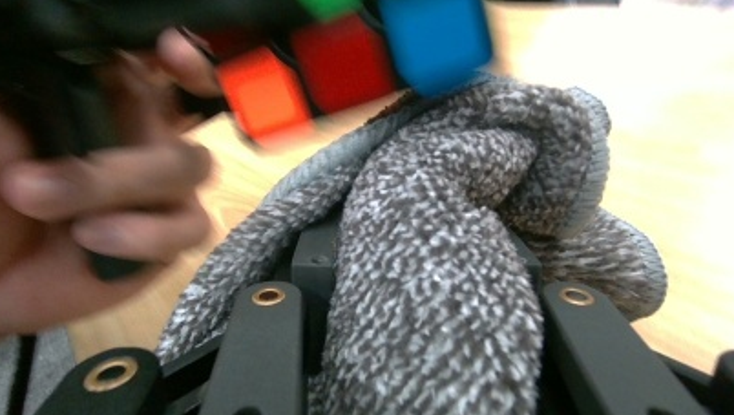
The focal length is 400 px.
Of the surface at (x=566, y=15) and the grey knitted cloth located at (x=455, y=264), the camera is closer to the grey knitted cloth located at (x=455, y=264).
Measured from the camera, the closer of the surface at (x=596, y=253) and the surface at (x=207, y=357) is the surface at (x=207, y=357).
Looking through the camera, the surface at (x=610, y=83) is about 32.2 cm away.
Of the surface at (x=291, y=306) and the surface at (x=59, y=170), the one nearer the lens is the surface at (x=291, y=306).
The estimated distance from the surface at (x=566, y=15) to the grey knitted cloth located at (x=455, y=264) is 48.9 cm.
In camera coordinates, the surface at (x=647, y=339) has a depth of 16.7 cm.
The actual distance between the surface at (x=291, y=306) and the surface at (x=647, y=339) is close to 16.8 cm.
